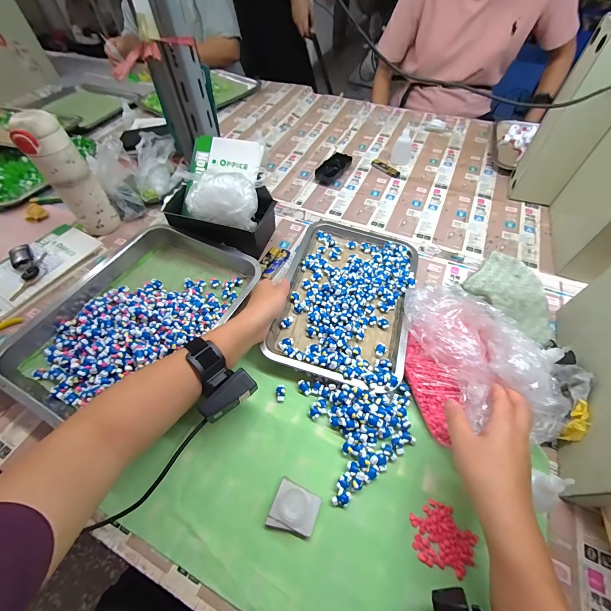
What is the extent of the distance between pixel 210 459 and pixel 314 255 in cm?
36.8

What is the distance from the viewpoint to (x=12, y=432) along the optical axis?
1.273 feet

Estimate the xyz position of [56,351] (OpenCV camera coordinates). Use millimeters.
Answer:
(-386, 72, 442)

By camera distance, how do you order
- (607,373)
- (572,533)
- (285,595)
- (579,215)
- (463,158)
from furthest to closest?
(463,158)
(579,215)
(607,373)
(572,533)
(285,595)

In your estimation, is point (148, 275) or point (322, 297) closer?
point (322, 297)

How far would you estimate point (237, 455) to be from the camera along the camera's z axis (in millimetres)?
360

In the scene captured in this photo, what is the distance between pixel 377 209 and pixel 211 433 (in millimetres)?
552

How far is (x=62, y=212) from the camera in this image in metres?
0.679

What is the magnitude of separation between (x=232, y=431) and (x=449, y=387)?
295 millimetres

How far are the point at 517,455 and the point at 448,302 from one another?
19.9 cm

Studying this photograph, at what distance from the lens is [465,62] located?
94.2cm

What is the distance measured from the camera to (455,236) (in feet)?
1.978

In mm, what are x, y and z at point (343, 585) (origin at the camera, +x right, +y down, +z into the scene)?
(38, 282, 284)

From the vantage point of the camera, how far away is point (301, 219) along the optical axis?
642 millimetres

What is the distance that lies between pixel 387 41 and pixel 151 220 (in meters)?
0.999

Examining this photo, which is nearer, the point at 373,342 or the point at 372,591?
the point at 372,591

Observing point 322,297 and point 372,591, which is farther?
point 322,297

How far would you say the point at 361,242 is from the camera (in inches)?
22.46

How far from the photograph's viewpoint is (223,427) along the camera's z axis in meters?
0.382

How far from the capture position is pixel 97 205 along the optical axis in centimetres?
57.6

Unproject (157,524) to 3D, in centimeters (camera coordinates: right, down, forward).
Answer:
(-16.7, 24.8, 31.9)

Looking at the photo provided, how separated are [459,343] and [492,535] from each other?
20.6 cm

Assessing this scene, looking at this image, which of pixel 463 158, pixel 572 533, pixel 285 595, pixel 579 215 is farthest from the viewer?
pixel 463 158
